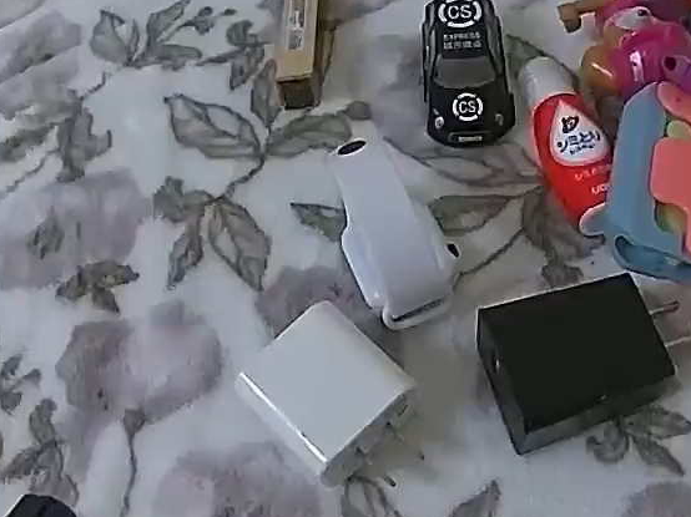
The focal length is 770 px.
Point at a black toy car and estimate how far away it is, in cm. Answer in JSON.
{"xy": [469, 105], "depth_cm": 29.0}
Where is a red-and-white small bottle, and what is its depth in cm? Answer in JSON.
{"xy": [574, 156], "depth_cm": 27.0}
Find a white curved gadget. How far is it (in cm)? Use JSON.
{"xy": [401, 257], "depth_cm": 23.7}
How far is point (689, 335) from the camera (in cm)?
25.2
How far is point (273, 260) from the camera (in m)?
0.285
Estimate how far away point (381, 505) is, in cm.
23.8
